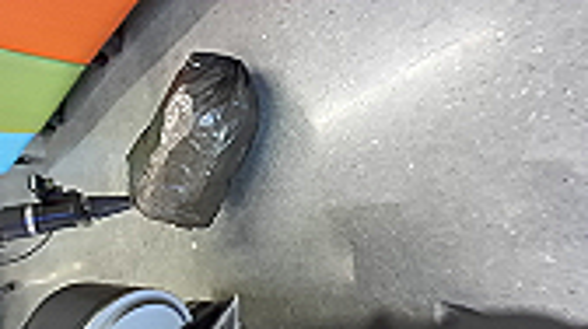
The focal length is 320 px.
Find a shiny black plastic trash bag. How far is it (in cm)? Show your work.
Pixel: (197, 145)
Edge pixels: (155, 220), (234, 60)
Apparent size = sqrt((234 - 155)^2 + (220 - 60)^2) = 178 px
Physical size ≈ 35.3 cm
Depth = focal length * physical size / apparent size = 320 * 35.3 / 178 = 63.5 cm
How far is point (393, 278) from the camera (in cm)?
54.6
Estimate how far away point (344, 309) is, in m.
0.601
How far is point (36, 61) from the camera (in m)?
1.003
